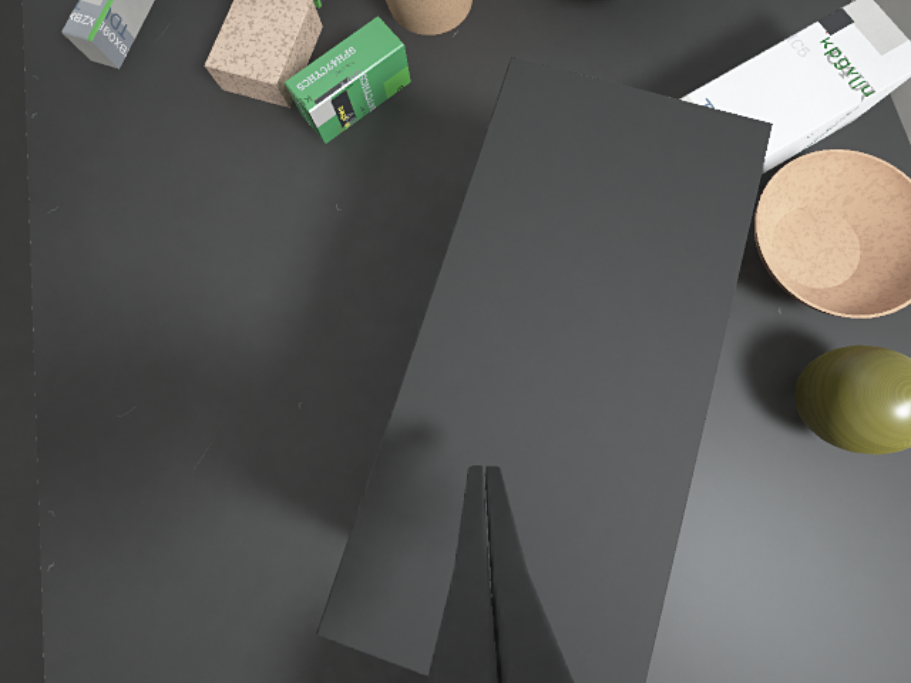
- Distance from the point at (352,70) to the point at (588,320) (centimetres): 21.9 centimetres
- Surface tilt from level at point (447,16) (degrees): 81 degrees
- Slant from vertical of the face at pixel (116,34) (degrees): 0 degrees
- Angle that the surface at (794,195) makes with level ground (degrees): 37 degrees
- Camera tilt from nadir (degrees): 10 degrees
